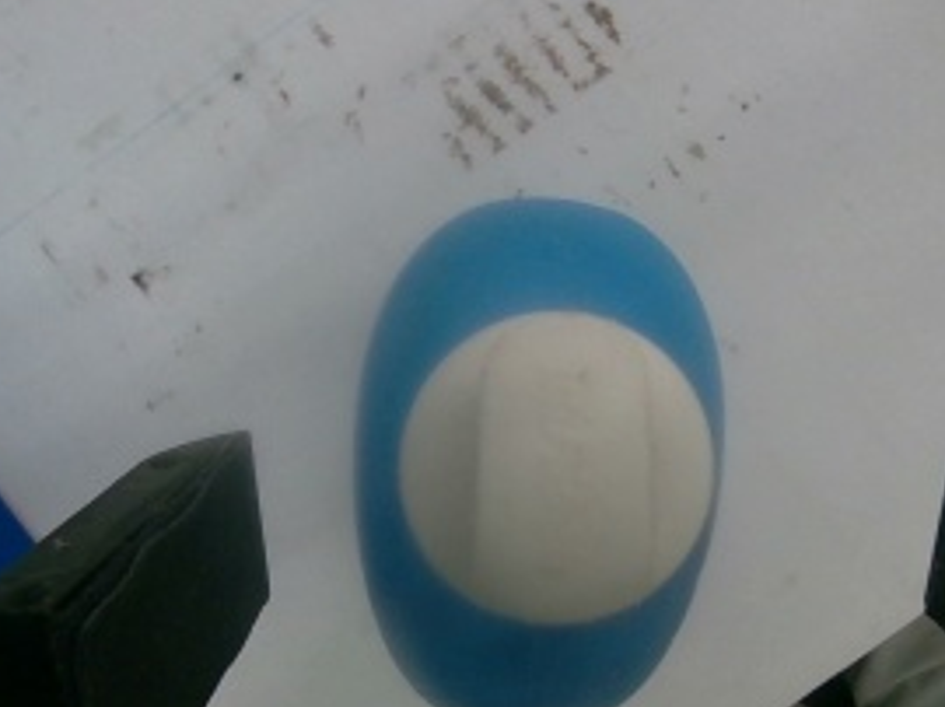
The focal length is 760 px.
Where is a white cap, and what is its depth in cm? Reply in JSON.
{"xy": [558, 467], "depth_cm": 7.1}
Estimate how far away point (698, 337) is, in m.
0.261
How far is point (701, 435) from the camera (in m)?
0.077
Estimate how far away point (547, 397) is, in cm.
7.0
